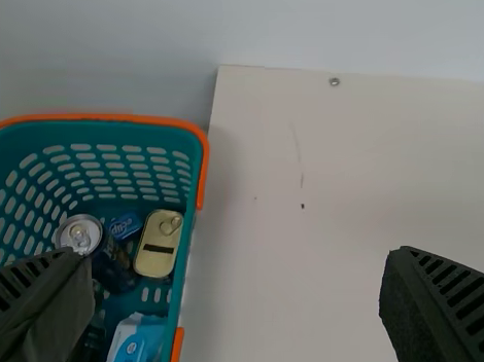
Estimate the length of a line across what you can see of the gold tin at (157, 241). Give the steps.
Physical size ≈ 9.9 cm
Edge pixels: (151, 276), (164, 210)
Size in pixels = √((164 − 151)² + (276 − 210)²) = 67 px
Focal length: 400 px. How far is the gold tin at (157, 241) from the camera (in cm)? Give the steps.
Distance = focal length × physical size ÷ size in pixels = 400 × 9.9 ÷ 67 = 59.1 cm
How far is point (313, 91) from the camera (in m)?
0.565
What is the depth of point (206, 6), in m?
0.497
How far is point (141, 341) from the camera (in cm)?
49.1
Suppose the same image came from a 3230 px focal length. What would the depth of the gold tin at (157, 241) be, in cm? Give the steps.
Distance = focal length × physical size ÷ size in pixels = 3230 × 9.9 ÷ 67 = 477.3 cm
